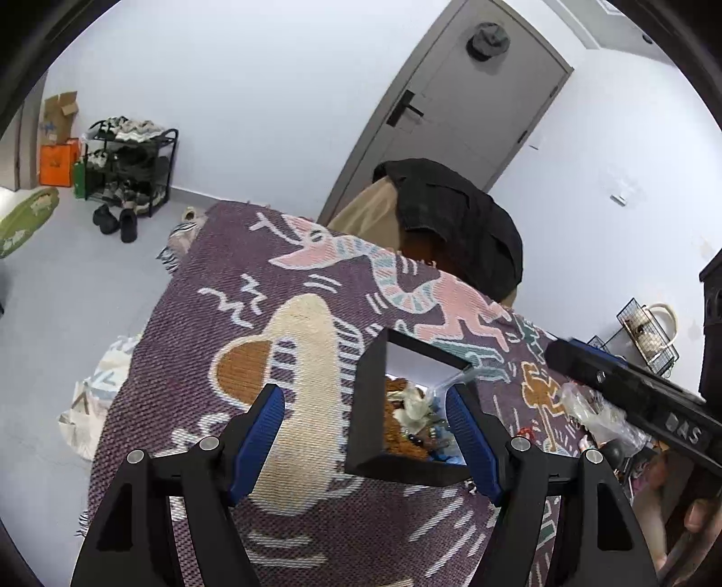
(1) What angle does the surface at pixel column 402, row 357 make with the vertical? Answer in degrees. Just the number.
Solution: 6
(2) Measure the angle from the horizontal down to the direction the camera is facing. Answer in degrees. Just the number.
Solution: 35
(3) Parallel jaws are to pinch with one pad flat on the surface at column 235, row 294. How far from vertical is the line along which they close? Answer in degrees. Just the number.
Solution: 0
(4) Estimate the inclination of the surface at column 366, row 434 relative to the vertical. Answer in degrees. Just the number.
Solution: 1
